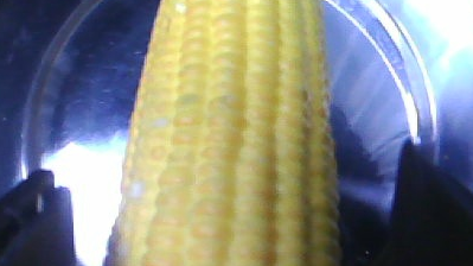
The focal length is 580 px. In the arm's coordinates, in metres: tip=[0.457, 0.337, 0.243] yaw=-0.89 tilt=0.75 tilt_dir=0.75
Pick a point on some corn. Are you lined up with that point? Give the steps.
Corn: at (235, 166)
Going straight down, the gripper lands at: (233, 207)
Error right in the image ≈ 0.002 m
Error up in the image ≈ 0.004 m
Image right, in the arm's axes = (cos(yaw), sin(yaw)) = (cos(-0.89), sin(-0.89)) = (0.629, -0.777)
Image up, in the arm's axes = (-sin(yaw), cos(yaw)) = (0.777, 0.629)
Move = error right × image right + error up × image up = 0.002 × (0.629, -0.777) + 0.004 × (0.777, 0.629) = (0.004, 0.001) m
Goal = tip + move = (0.457, 0.337) + (0.004, 0.001) = (0.461, 0.338) m
Distance to move = √(0.004² + 0.001²) = 0.004 m
Lined up (within 0.02 m)? 0.004 < 0.02, so yes
